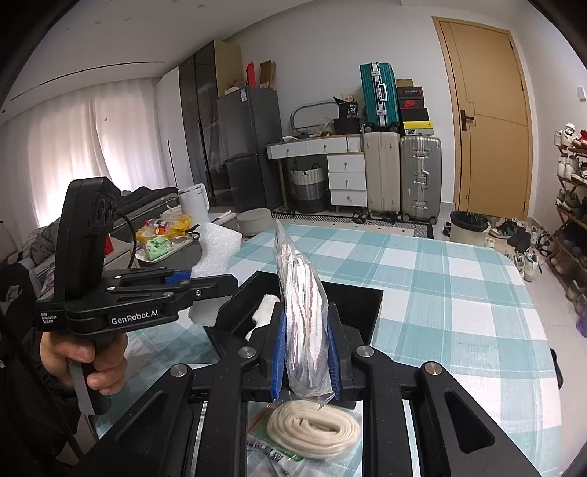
(1) Could you estimate how far the box at (367, 312) is from the camera? Reply in plain English.
Solution: About 25.9 cm from the camera.
(2) Which would the camera see as farther away: the spot at pixel (199, 171) or the spot at pixel (338, 356)? Reply in plain English.
Solution: Farther: the spot at pixel (199, 171)
(3) Say the depth of the spot at pixel (177, 375). Reply in plain English.
Solution: 6.2 cm or so.
(4) Say the depth of the spot at pixel (404, 169). Reply in plain English.
Solution: About 159.1 cm.
(5) Next: depth of the spot at pixel (323, 98) minus depth of the spot at pixel (398, 243). Reply in plain English.
Solution: Looks like 144.1 cm.
(6) Is the spot at pixel (190, 94) less than 100 cm from the camera? Return a boolean.
Solution: false
(7) what is distance between the spot at pixel (177, 375) and the box at (367, 312)
Reply in plain English.
Solution: About 23.3 cm apart.
